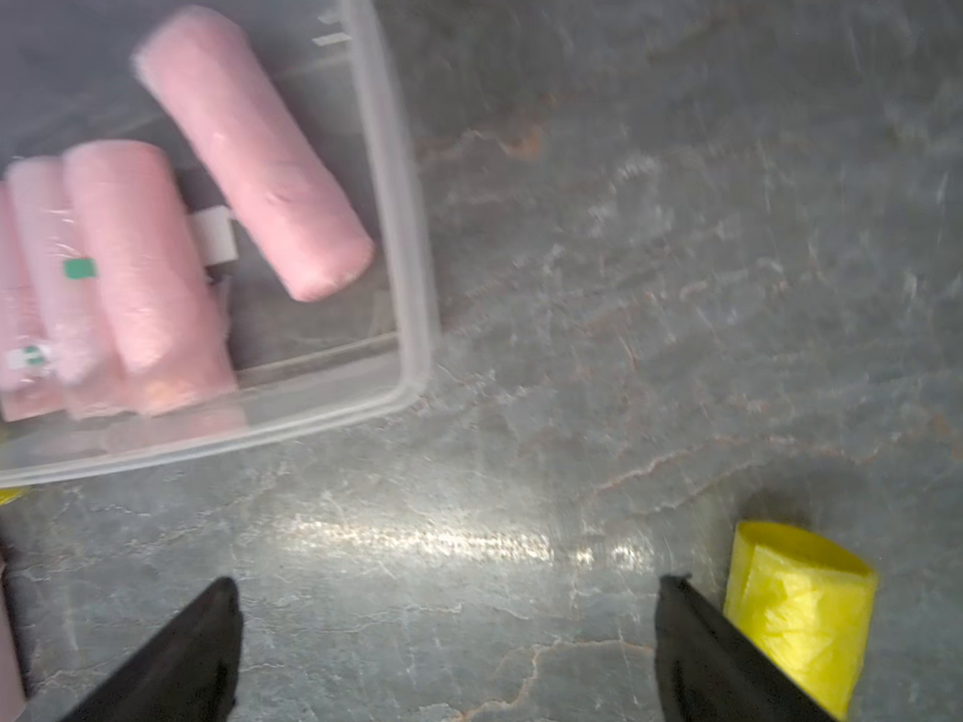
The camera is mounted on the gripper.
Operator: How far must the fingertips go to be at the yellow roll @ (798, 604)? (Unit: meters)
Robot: 0.188 m away.
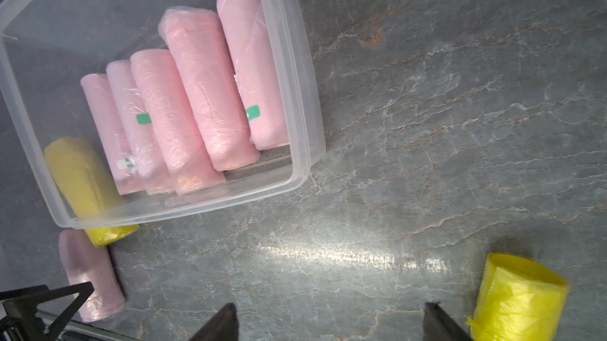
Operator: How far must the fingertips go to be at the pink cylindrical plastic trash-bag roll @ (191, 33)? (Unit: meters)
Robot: 0.243 m away.
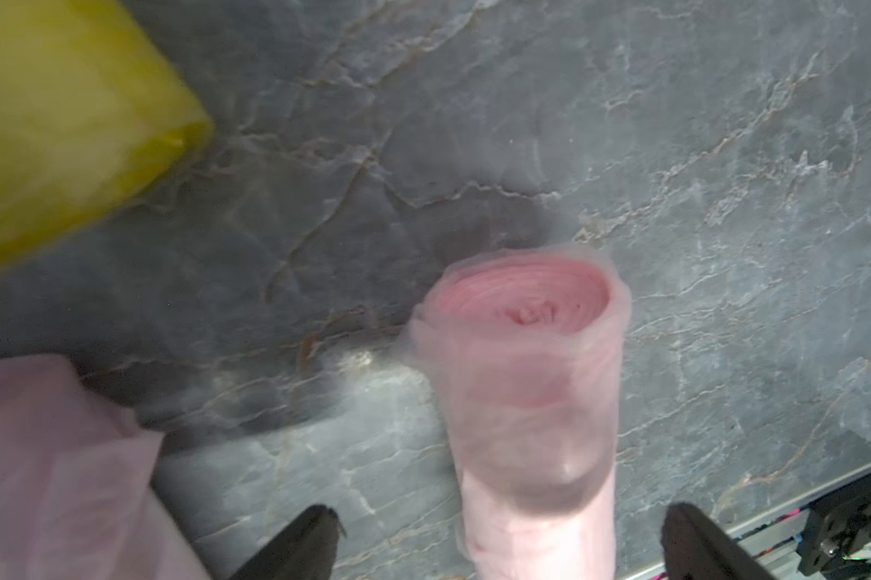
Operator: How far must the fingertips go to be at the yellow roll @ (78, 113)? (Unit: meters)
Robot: 0.104 m away.
